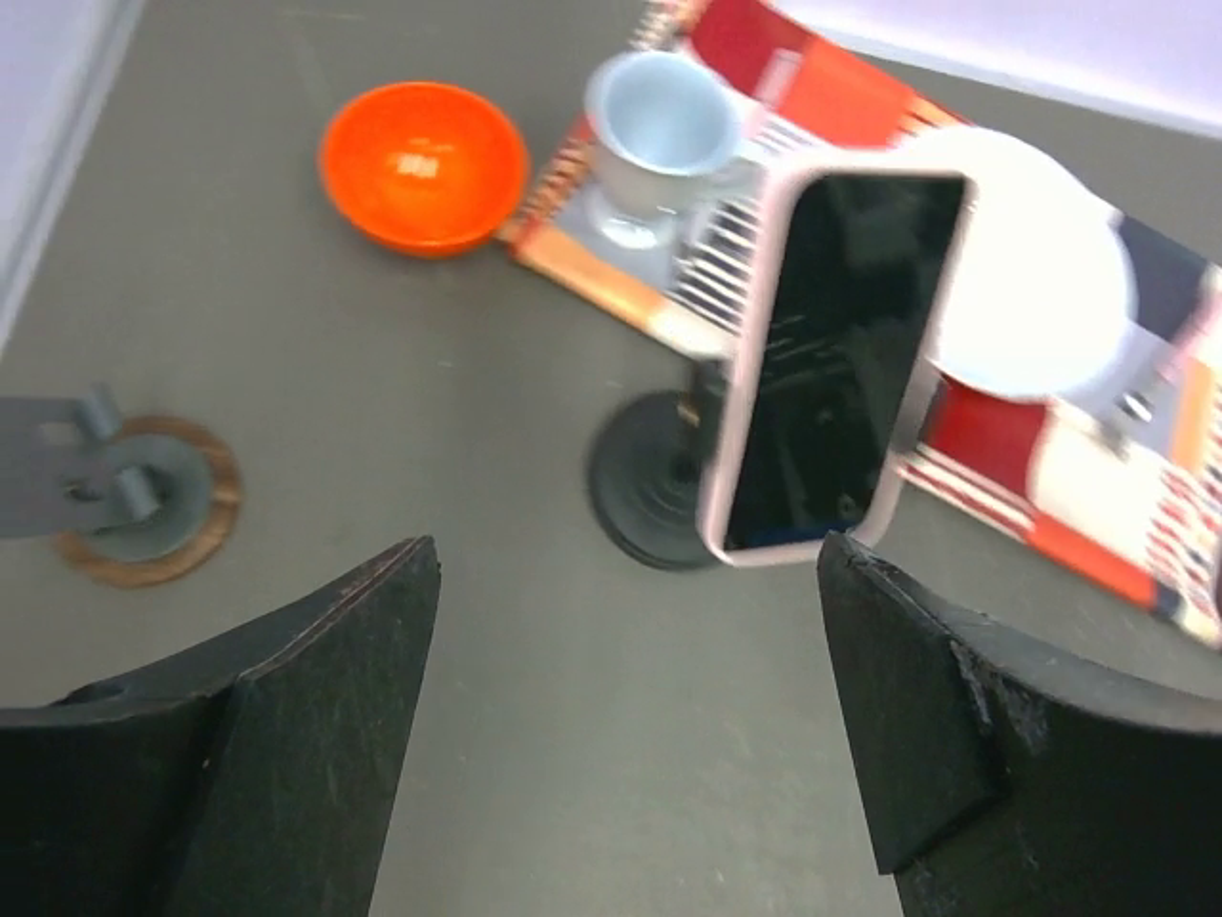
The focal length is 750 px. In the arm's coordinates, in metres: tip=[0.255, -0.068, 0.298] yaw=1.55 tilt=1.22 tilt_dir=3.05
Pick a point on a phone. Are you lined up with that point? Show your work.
Phone: at (833, 381)
Going straight down, the gripper lands at: (529, 664)
Error right in the image ≈ 0.084 m
Error up in the image ≈ 0.079 m
Image right, in the arm's axes = (cos(yaw), sin(yaw)) = (cos(1.55), sin(1.55)) = (0.021, 1.000)
Image up, in the arm's axes = (-sin(yaw), cos(yaw)) = (-1.000, 0.021)
Move = error right × image right + error up × image up = 0.084 × (0.021, 1.000) + 0.079 × (-1.000, 0.021) = (-0.077, 0.086) m
Target = tip + move = (0.255, -0.068) + (-0.077, 0.086) = (0.178, 0.018) m
Length of the move = √((-0.077)² + 0.086²) = 0.115 m
Lined up (within 0.02 m)? 0.115 ≥ 0.02, so no
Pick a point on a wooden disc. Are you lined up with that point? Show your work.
Wooden disc: at (107, 572)
Going straight down, the gripper lands at: (529, 664)
Error right in the image ≈ -0.222 m
Error up in the image ≈ 0.040 m
Image right, in the arm's axes = (cos(yaw), sin(yaw)) = (cos(1.55), sin(1.55)) = (0.021, 1.000)
Image up, in the arm's axes = (-sin(yaw), cos(yaw)) = (-1.000, 0.021)
Move = error right × image right + error up × image up = -0.222 × (0.021, 1.000) + 0.040 × (-1.000, 0.021) = (-0.045, -0.221) m
Target = tip + move = (0.255, -0.068) + (-0.045, -0.221) = (0.210, -0.289) m
Length of the move = √((-0.045)² + (-0.221)²) = 0.226 m
Lined up (within 0.02 m)? 0.226 ≥ 0.02, so no
